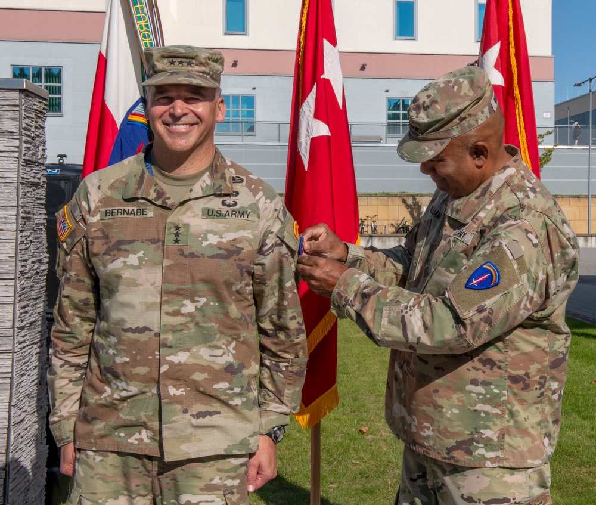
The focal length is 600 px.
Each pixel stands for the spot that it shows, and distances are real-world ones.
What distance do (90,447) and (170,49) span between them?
4.59 ft

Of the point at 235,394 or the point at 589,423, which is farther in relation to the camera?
the point at 589,423

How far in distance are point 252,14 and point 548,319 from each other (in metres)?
23.4

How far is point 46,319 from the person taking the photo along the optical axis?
315 cm

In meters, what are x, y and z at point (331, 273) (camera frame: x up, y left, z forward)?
(-0.09, -0.13, 2.41)

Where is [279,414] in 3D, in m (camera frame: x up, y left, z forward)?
(-0.59, 0.07, 2.21)

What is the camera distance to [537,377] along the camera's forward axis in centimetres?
218

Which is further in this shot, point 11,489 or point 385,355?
point 385,355

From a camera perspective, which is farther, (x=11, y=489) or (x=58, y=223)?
(x=11, y=489)

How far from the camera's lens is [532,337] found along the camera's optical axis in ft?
7.14

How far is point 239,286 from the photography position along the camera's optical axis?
2.11 m

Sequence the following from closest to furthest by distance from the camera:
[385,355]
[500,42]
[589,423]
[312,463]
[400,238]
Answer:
[312,463] → [500,42] → [589,423] → [385,355] → [400,238]

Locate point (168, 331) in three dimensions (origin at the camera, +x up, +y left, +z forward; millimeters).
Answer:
(-266, 436, 2041)

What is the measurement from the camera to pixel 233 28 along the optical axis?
23547 mm

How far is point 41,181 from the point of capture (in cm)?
299

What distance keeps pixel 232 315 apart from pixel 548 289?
1.11 meters

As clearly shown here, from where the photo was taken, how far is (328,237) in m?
2.82

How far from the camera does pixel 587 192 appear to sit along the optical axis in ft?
76.3

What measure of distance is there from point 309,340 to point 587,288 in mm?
10724

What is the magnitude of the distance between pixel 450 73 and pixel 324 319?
1546 millimetres

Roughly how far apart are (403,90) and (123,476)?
24.1m

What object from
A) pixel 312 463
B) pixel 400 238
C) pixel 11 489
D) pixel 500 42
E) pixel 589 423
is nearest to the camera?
pixel 11 489

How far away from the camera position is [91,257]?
2080 mm
